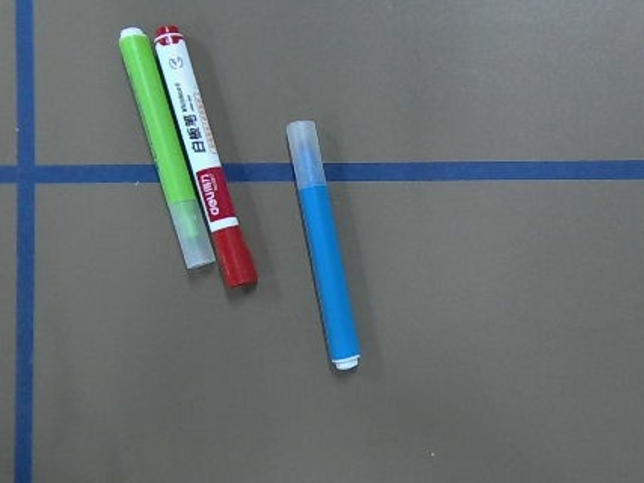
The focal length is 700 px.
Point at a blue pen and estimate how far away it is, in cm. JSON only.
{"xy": [303, 139], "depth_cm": 36.9}
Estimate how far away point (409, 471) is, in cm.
37.7
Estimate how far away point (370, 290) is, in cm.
37.9
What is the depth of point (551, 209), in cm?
37.5
